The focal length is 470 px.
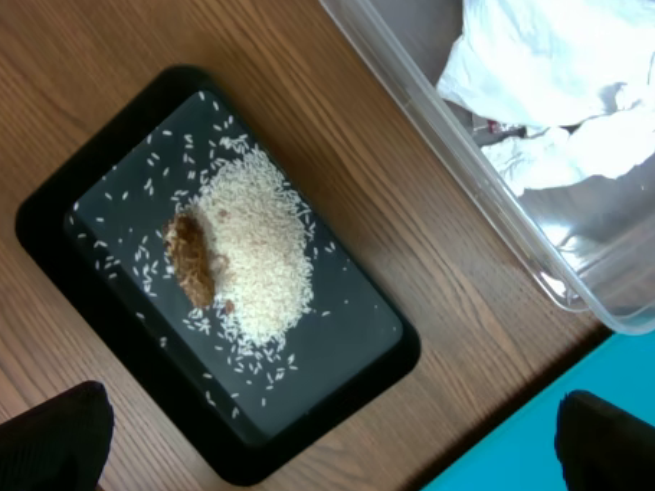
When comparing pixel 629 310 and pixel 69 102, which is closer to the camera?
pixel 629 310

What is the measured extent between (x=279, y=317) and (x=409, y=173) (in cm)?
14.9

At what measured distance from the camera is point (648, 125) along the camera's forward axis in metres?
0.301

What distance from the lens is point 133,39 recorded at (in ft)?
1.165

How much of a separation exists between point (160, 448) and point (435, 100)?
0.348 meters

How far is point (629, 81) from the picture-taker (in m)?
0.307

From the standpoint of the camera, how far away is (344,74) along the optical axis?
1.132ft

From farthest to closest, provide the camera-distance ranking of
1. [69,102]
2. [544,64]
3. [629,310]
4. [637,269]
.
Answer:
[69,102] → [637,269] → [544,64] → [629,310]

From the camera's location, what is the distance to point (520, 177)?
0.324 metres

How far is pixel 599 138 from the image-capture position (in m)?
0.304

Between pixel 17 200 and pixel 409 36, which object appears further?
pixel 17 200

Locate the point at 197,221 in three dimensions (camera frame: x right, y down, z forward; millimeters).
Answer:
(-100, -19, 363)

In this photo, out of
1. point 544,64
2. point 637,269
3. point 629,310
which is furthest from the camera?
point 637,269

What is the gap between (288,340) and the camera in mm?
371

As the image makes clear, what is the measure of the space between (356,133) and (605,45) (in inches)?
6.91

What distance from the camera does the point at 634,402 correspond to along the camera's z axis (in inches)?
13.95

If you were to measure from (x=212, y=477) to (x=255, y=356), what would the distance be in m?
0.114

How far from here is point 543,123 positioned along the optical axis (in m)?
0.306

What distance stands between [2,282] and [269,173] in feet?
0.793

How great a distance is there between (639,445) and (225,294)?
0.324 metres

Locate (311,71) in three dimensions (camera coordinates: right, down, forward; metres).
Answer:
(-0.012, -0.129, 0.347)

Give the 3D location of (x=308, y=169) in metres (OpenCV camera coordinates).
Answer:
(-0.014, -0.058, 0.355)

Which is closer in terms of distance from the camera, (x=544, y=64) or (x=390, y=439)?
(x=544, y=64)
